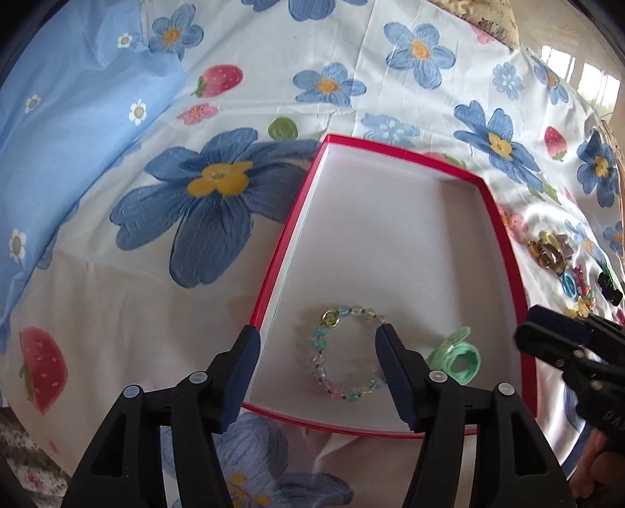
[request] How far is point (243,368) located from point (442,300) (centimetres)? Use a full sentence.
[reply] The actual distance between point (243,368) and point (442,300) is close to 16.6cm.
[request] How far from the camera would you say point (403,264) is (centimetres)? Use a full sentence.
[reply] Point (403,264) sits 20.1cm from the camera.
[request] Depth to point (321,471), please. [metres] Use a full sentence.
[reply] Point (321,471) sits 0.099m from the camera.
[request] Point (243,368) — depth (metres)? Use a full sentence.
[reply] From where the picture was taken, point (243,368) is about 0.085m away.
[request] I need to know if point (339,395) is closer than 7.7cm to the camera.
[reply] nope
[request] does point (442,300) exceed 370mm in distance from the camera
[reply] nope
